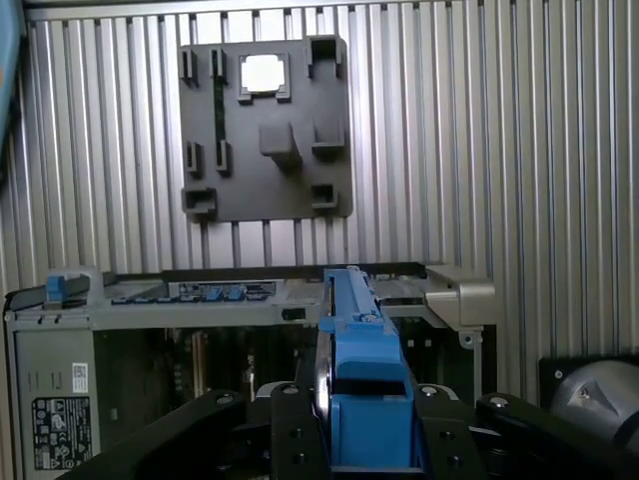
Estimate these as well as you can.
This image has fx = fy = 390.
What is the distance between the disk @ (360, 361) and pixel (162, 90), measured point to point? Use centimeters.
49.2
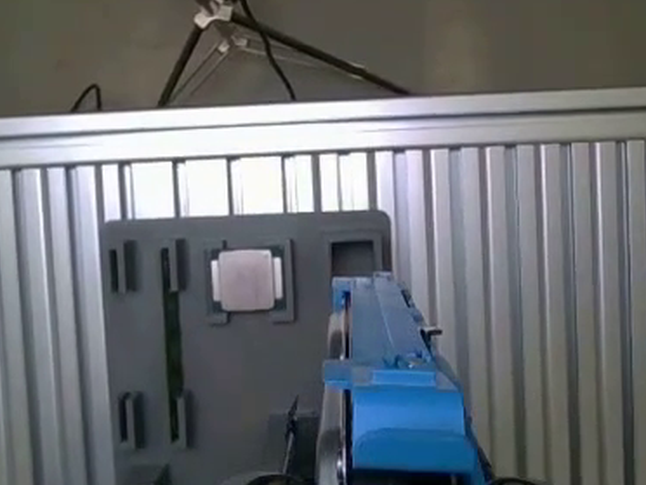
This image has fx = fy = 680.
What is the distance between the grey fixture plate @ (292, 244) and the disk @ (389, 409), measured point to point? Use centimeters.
37.9
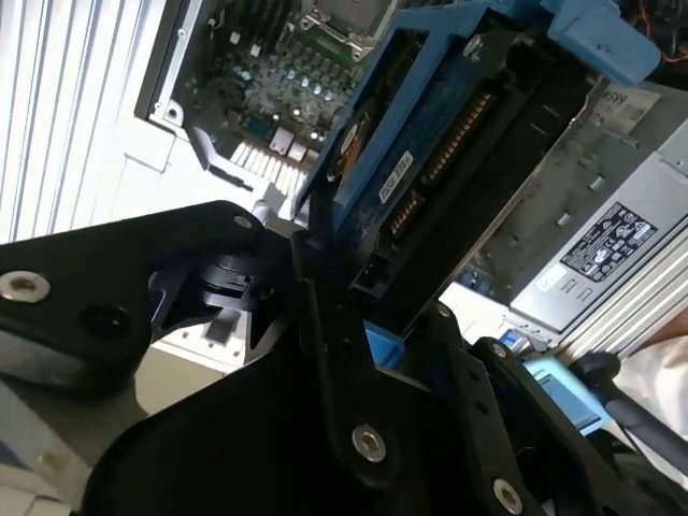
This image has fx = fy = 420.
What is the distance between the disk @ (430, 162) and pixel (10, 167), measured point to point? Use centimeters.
56.6
